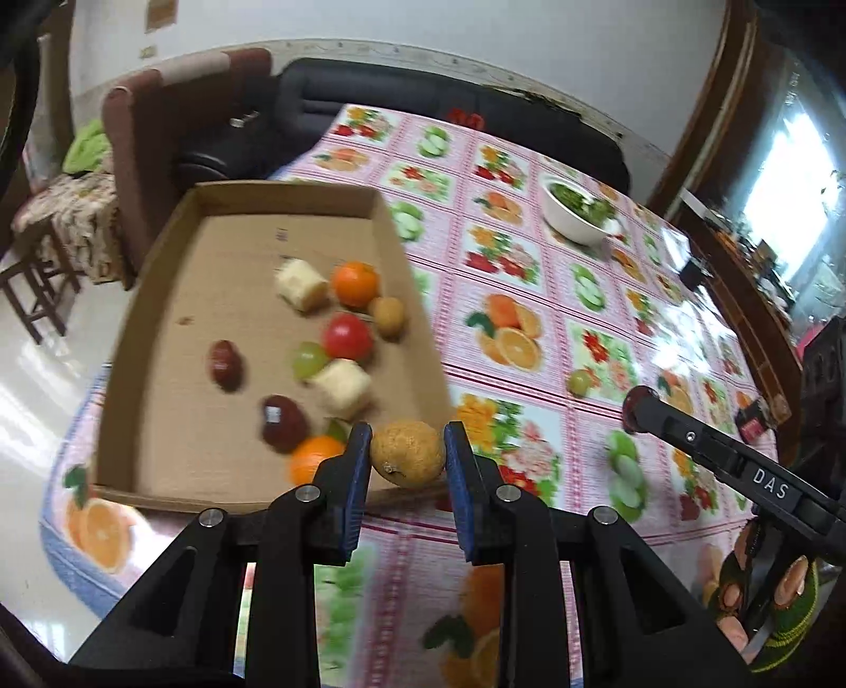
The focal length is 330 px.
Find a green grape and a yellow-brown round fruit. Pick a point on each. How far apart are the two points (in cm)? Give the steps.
Green grape: at (310, 359), depth ~ 19.6 cm
Yellow-brown round fruit: at (406, 452), depth ~ 10.7 cm
Difference in the image plane ~ 6.6 cm
Depth difference = 19.6 - 10.7 = 8.9 cm
Total distance = sqrt(difference in the image plane**2 + depth difference**2) = sqrt(6.6**2 + 8.9**2) = 11.1 cm
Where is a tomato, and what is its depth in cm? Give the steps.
Position in the image: (348, 337)
Edge pixels: (324, 332), (372, 340)
Size in the image = sqrt((372 - 324)**2 + (340 - 332)**2) = 49 px
True size ~ 3.2 cm
Distance from the camera = focal length * true size / size in the image = 330 * 3.2 / 49 = 21.6 cm
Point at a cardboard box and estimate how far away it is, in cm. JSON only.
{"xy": [177, 445], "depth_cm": 15.7}
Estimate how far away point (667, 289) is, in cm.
45.1
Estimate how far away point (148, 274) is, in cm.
18.6
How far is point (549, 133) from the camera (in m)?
1.190
